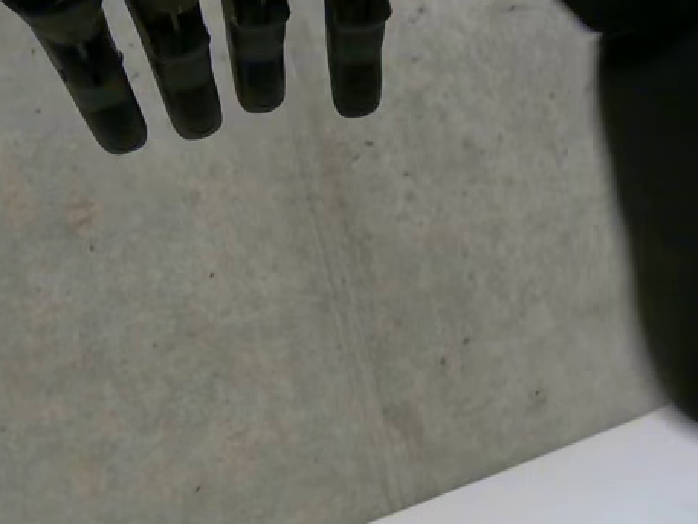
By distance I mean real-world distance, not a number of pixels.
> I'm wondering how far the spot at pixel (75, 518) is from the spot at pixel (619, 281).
Around 70.8 cm.
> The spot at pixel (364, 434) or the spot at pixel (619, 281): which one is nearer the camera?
The spot at pixel (364, 434).
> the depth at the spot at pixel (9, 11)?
Around 63.0 cm.
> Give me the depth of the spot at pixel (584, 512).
Around 56.0 cm.
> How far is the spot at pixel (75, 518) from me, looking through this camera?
Around 59.7 cm.
